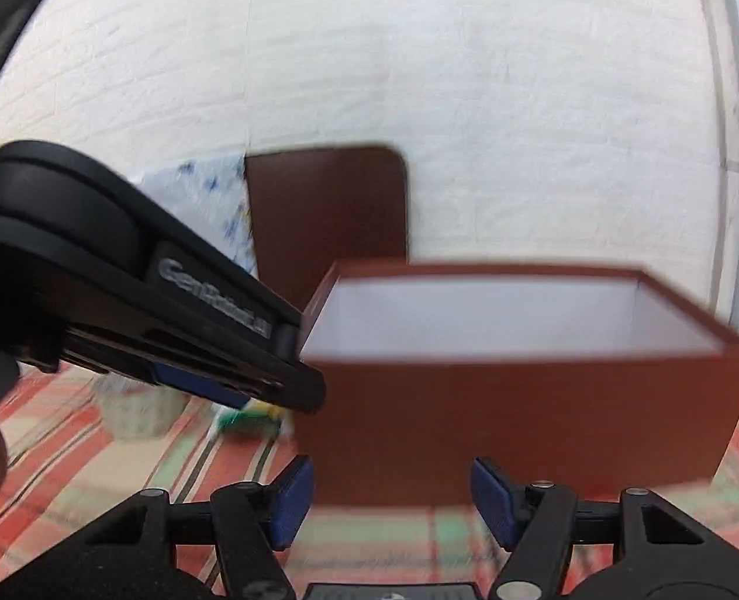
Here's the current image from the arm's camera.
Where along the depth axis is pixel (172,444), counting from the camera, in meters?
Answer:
approx. 0.317m
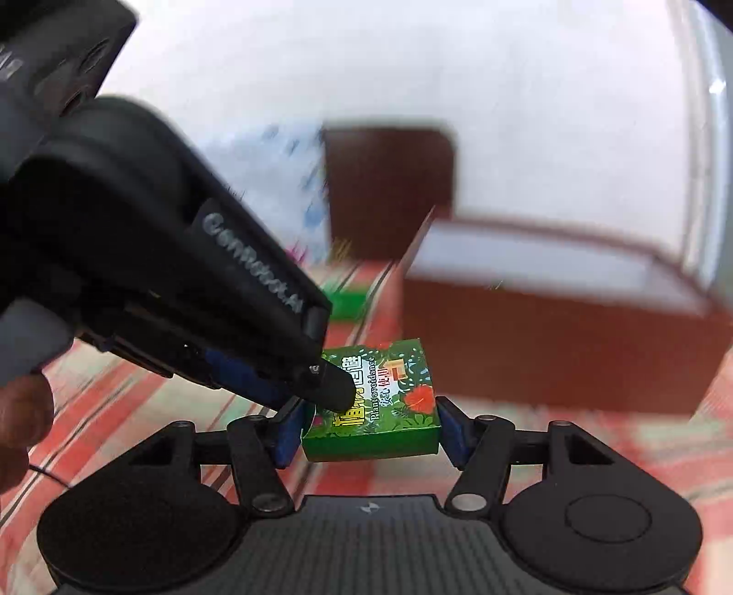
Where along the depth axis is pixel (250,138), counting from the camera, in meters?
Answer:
approx. 0.497m
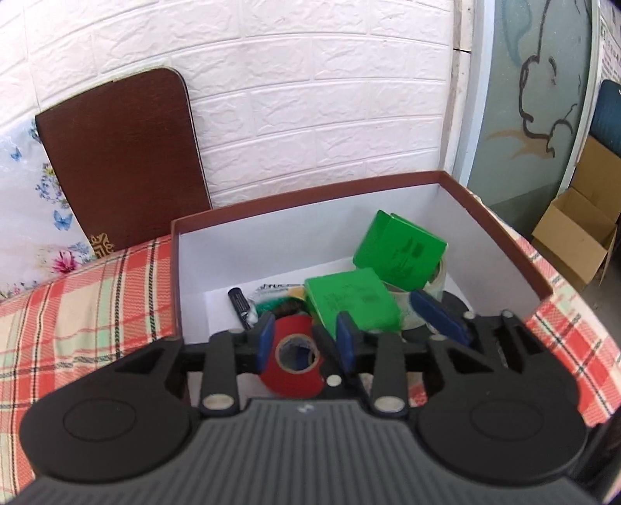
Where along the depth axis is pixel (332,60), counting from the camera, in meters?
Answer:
approx. 0.360m
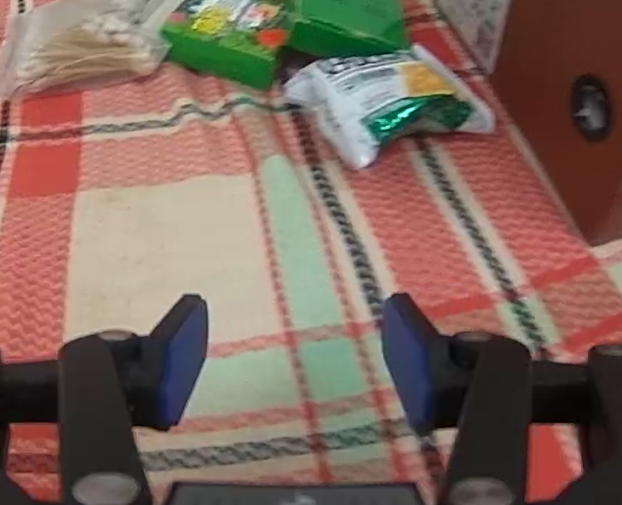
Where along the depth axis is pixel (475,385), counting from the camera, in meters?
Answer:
approx. 0.087m
